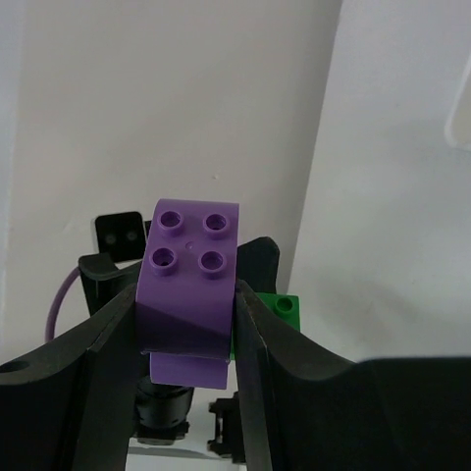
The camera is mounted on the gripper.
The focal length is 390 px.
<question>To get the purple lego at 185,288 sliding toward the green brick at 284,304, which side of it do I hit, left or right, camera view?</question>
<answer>Left.</answer>
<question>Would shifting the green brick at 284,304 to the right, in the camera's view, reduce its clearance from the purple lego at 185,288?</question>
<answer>No.</answer>
